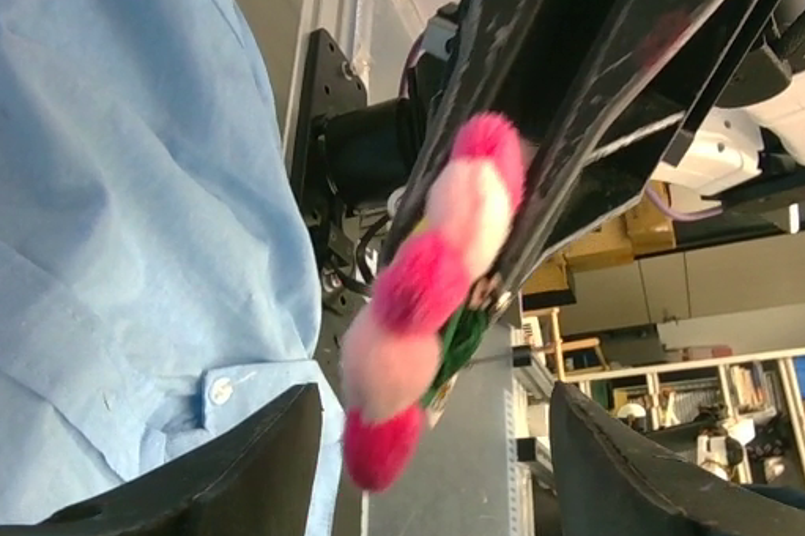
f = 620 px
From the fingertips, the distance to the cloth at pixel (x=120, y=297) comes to 13.0 centimeters.
